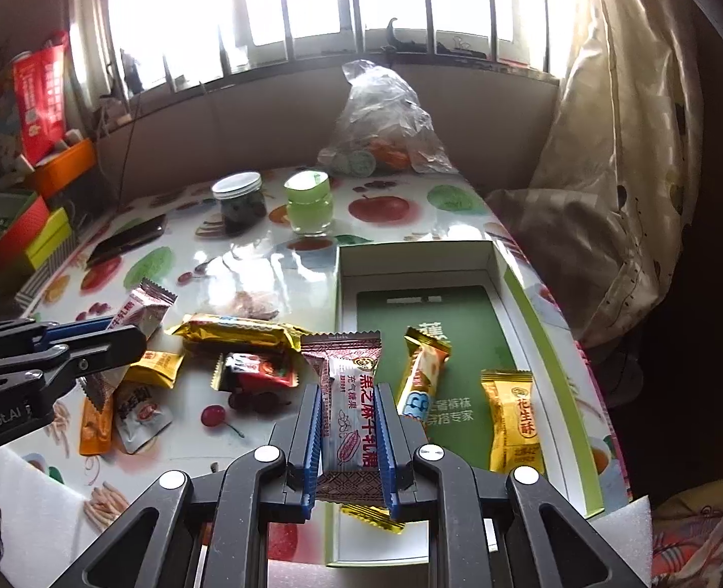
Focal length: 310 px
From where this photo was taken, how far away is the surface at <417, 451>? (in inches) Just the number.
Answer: 3.0
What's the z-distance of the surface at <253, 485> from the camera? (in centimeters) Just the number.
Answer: 6.2
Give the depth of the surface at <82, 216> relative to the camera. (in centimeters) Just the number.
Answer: 51.9
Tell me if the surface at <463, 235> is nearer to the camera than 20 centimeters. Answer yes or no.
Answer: no
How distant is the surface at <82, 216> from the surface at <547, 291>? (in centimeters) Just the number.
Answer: 92.0
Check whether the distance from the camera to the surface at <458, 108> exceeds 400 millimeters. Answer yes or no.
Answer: yes
